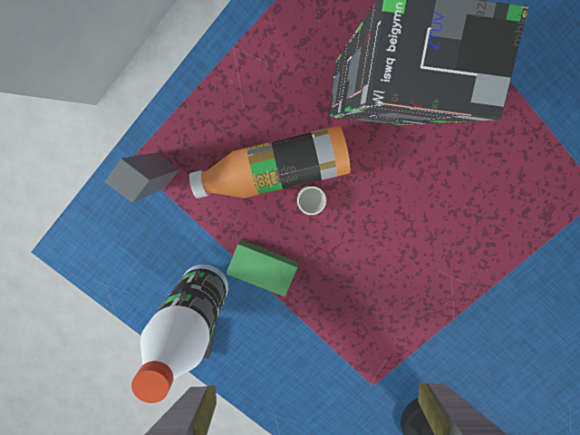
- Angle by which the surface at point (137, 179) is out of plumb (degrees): 90
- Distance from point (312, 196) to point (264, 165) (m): 0.085
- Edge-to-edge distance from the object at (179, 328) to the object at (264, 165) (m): 0.092
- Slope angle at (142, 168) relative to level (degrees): 89
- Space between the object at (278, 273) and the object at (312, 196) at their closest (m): 0.067
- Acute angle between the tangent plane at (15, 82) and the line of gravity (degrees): 0
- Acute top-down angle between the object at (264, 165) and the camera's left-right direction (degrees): 13
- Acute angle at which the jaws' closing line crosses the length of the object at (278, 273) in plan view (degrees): 24
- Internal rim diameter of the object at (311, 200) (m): 0.030
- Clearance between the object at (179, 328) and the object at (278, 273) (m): 0.011
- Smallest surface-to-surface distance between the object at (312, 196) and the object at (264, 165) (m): 0.005
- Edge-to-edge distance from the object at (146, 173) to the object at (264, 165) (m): 0.021
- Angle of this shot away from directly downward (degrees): 13
